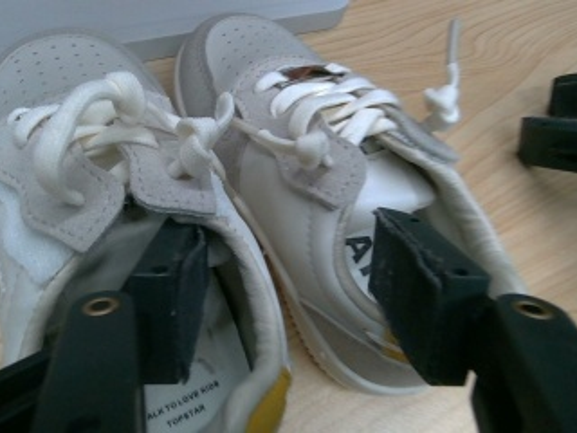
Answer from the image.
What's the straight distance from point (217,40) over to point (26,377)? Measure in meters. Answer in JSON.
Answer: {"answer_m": 0.133}
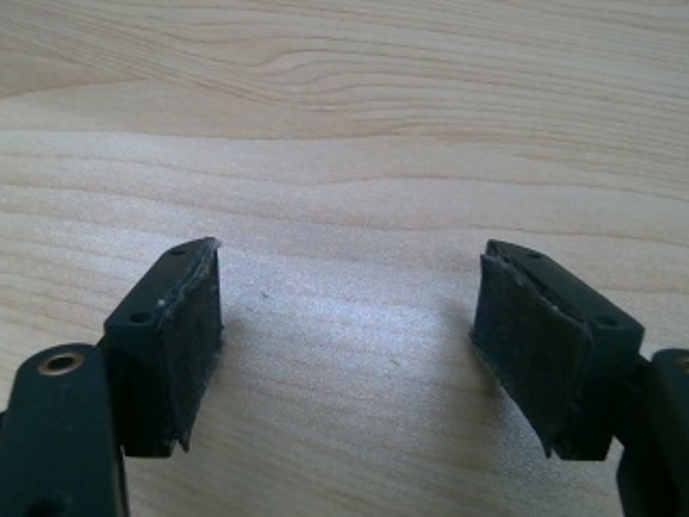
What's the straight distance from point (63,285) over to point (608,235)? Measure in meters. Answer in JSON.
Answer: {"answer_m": 0.138}
